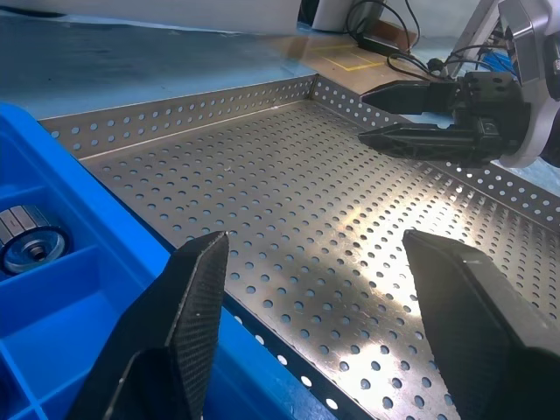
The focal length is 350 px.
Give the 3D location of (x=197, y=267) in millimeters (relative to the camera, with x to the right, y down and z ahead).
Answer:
(-18, 13, 77)

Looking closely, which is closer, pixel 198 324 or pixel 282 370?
pixel 198 324

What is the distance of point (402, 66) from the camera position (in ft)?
2.964

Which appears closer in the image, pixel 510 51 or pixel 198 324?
pixel 198 324

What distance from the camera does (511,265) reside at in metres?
0.328

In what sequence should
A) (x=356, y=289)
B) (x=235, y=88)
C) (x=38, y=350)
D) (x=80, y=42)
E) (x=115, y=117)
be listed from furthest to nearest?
(x=80, y=42), (x=235, y=88), (x=115, y=117), (x=356, y=289), (x=38, y=350)

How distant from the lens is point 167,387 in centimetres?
6.2

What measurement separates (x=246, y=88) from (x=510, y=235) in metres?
0.348

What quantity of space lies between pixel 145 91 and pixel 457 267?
41.0 cm

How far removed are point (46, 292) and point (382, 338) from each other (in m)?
0.194

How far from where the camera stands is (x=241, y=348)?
0.418 ft

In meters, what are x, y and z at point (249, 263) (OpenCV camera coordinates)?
(-0.021, 0.037, 0.243)

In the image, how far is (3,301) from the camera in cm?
14.6

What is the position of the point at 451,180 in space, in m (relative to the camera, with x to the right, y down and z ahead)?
(0.225, -0.041, 0.442)

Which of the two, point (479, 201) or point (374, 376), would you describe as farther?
point (479, 201)

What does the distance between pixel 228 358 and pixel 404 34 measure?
3.466 feet

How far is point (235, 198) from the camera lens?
291 millimetres

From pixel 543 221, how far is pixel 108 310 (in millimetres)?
474

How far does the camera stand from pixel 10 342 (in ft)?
0.516

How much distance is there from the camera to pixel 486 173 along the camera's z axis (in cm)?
43.6

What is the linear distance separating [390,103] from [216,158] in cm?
16.3

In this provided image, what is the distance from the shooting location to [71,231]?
18.1cm

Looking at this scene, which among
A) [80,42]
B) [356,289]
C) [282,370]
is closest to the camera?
[282,370]
